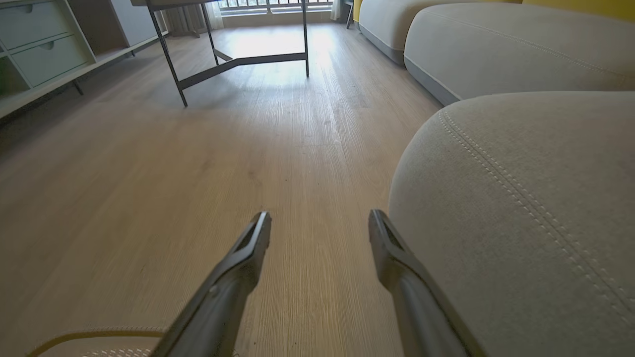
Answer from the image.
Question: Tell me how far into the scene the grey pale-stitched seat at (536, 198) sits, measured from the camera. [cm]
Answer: 17.5 cm

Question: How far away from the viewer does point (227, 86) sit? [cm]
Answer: 137.8 cm

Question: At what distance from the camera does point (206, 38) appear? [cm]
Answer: 245.5 cm

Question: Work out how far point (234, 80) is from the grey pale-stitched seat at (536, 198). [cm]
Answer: 155.2 cm

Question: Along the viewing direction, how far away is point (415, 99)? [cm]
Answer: 111.5 cm

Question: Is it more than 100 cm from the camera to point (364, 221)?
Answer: no

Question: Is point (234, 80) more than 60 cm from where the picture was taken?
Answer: yes

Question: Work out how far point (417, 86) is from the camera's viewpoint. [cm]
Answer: 123.5 cm

